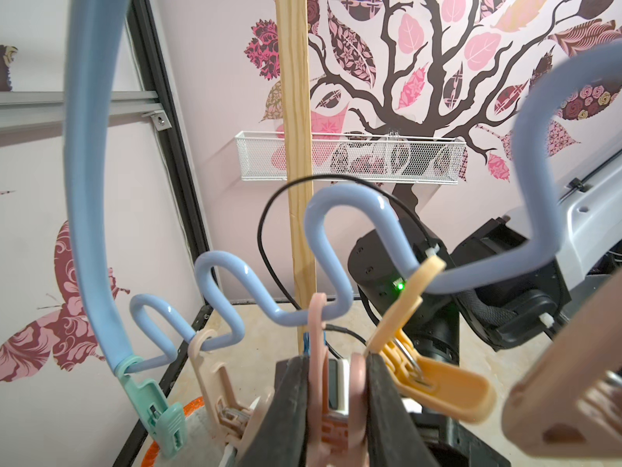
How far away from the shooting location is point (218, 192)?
2.037ft

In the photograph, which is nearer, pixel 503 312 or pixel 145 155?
pixel 503 312

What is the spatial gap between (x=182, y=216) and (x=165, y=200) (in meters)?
0.057

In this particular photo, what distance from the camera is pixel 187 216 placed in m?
0.618

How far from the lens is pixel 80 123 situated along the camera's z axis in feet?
0.289

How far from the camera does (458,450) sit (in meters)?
0.145

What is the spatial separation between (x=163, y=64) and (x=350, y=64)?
34.6 centimetres

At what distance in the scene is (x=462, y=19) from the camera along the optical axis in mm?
437

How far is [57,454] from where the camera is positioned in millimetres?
341

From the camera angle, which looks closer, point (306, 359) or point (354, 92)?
point (306, 359)

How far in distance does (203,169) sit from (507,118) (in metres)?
0.663

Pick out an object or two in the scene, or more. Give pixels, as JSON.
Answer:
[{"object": "pink clothespin", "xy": [317, 330]}]

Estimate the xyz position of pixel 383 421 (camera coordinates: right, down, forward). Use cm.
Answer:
(1.6, 3.9, 5.8)

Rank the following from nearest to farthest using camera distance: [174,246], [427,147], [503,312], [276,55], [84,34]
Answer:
[84,34] < [503,312] < [276,55] < [427,147] < [174,246]

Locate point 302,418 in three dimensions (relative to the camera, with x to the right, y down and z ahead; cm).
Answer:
(-0.2, 4.0, 6.2)

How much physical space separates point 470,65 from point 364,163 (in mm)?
263

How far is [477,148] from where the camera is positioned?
1.754ft

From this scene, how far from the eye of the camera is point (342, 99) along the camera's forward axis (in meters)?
0.510
